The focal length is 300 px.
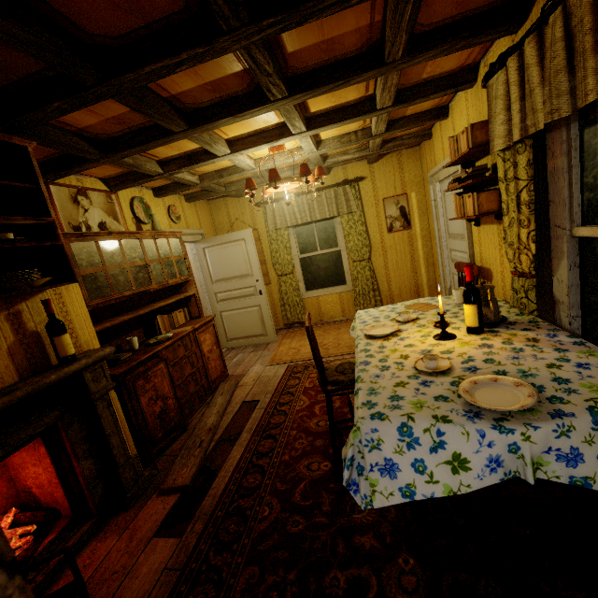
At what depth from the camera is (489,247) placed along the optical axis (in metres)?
3.05

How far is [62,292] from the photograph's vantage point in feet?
7.51

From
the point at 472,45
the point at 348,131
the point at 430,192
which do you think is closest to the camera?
the point at 472,45

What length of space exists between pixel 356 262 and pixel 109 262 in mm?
4074

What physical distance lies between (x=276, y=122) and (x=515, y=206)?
2.27 metres

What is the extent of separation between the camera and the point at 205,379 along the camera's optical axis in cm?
390

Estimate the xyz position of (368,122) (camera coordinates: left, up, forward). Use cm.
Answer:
(-83, 211, 357)

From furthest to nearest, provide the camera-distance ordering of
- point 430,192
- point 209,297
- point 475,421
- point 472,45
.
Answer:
point 209,297, point 430,192, point 472,45, point 475,421

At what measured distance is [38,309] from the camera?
211 centimetres

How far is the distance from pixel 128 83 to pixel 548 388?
106 inches

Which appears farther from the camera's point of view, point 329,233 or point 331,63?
point 329,233

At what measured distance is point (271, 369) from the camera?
14.5 feet

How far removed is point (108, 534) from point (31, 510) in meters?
0.68

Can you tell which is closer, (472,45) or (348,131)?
(472,45)

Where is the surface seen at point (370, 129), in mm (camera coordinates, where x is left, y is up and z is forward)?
(-888, 2106, 3713)

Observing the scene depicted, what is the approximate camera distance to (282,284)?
6055 millimetres

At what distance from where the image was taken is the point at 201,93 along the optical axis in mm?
2211

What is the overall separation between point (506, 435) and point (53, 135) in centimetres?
330

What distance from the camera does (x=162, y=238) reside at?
374 cm

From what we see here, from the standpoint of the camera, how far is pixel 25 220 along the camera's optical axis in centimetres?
185

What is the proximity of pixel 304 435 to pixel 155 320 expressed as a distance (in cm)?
227

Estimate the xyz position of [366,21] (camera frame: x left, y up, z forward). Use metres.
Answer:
(-0.41, 1.68, 1.81)

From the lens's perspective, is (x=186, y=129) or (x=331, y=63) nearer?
(x=331, y=63)
